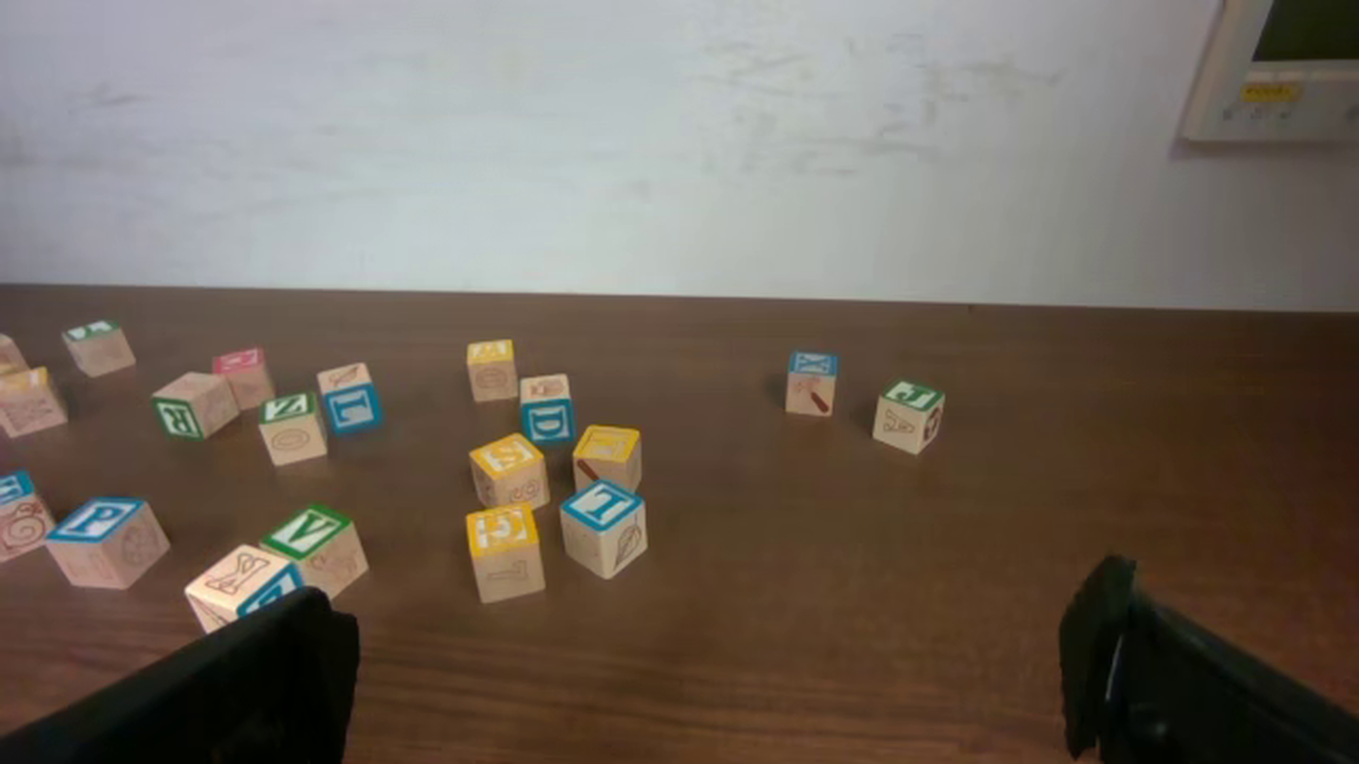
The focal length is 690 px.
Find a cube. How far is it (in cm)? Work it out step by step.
Pixel: (107, 544)
Endpoints: (82, 506), (134, 578)
Size in the image = √((134 − 82)² + (578 − 506)²) = 89 px
True size ≈ 4.4 cm
Distance from the camera = focal length × true size / size in the image = 690 × 4.4 / 89 = 34.1 cm
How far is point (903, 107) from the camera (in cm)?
53.0
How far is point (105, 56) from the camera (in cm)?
56.6
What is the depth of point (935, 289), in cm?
60.3
